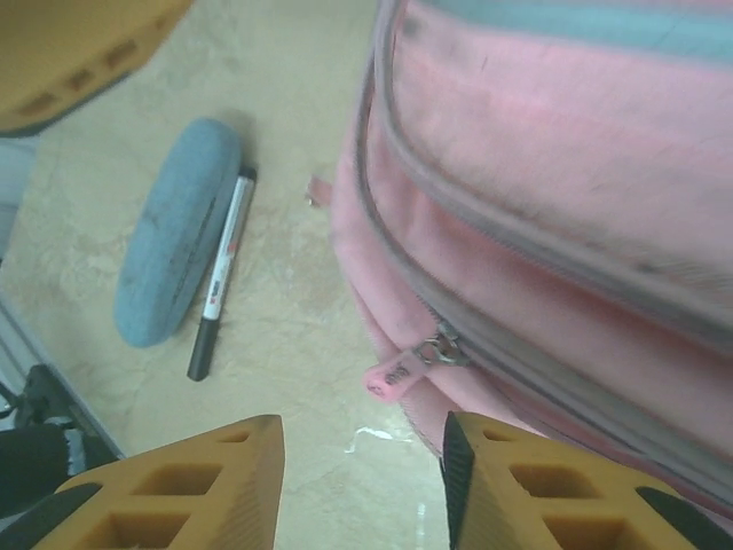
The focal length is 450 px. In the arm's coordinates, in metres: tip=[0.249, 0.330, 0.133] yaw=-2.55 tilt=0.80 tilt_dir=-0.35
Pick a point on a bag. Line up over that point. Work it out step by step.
Bag: at (533, 199)
Where the gripper would land: (448, 408)
Error right in the image ~ 0.029 m
Error up in the image ~ 0.055 m
Image right, in the arm's axes = (cos(yaw), sin(yaw)) = (cos(-2.55), sin(-2.55)) = (-0.830, -0.558)
Image up, in the arm's axes = (-sin(yaw), cos(yaw)) = (0.558, -0.830)
Move = error right * image right + error up * image up = 0.029 * (-0.830, -0.558) + 0.055 * (0.558, -0.830) = (0.007, -0.062) m
Target = tip + move = (0.249, 0.330) + (0.007, -0.062) = (0.256, 0.268) m
Length of the move = sqrt(0.007**2 + (-0.062)**2) = 0.062 m
Lined up before the move (within 0.02 m)? 0.062 >= 0.02, so no
